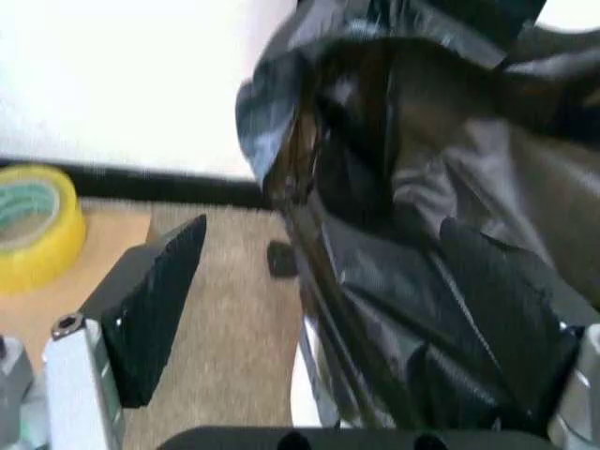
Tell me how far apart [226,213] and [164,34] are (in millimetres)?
233

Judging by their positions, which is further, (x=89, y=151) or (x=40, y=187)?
(x=89, y=151)

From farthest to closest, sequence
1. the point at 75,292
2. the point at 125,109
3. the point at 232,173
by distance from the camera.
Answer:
the point at 232,173, the point at 125,109, the point at 75,292

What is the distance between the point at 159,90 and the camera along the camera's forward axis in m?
0.421

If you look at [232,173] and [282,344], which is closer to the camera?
[282,344]

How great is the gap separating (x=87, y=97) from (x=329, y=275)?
0.421 metres

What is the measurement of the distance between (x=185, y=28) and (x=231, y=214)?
23.6 centimetres

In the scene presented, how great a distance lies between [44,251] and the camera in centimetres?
34.1

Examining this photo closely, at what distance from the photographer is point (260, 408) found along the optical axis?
0.389m

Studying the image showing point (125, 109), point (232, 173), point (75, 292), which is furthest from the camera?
point (232, 173)

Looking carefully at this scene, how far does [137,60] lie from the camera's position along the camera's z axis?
39.6 centimetres

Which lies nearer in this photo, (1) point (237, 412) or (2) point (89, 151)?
(1) point (237, 412)

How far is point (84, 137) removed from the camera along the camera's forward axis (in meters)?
0.446

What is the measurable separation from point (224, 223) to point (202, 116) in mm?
143

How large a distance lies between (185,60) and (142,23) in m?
0.057

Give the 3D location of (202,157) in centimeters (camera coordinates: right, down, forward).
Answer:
(-15.5, -8.4, 48.9)

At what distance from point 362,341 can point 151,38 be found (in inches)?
15.30

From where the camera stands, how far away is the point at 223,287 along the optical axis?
1.535ft

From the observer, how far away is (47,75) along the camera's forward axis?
1.291 feet

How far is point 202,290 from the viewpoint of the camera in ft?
1.505

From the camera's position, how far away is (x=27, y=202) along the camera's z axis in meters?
0.383

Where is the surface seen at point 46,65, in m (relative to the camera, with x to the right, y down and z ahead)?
(-0.326, -0.158, 0.387)

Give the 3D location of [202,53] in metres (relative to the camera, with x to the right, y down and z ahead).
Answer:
(-0.128, -0.173, 0.401)
